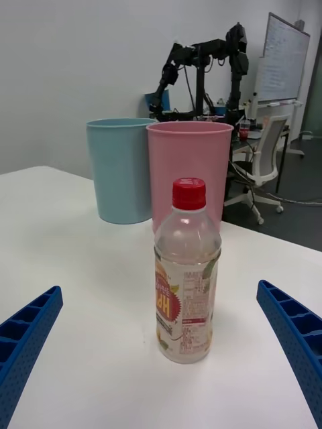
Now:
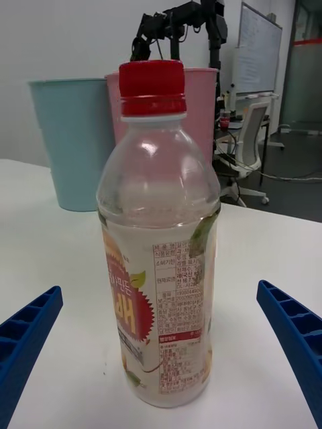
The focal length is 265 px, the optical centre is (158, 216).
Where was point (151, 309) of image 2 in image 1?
[180, 304]
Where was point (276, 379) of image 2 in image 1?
[251, 354]
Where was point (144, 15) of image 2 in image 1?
[175, 44]
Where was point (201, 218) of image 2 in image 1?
[209, 260]
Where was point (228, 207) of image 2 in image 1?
[236, 228]
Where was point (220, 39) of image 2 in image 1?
[241, 72]
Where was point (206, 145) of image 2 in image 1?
[220, 183]
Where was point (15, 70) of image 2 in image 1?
[53, 81]
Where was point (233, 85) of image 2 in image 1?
[255, 94]
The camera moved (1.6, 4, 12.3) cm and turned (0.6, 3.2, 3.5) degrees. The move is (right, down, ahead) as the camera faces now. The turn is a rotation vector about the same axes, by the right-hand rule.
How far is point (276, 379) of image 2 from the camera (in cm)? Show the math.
Match in image 1: (251, 354)
Lens distortion: too large to triangulate
Depth by eye ~ 19.2 cm
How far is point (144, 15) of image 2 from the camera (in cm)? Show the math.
Match in image 1: (175, 44)
Lens distortion: too large to triangulate
Depth by eye ~ 91.7 cm
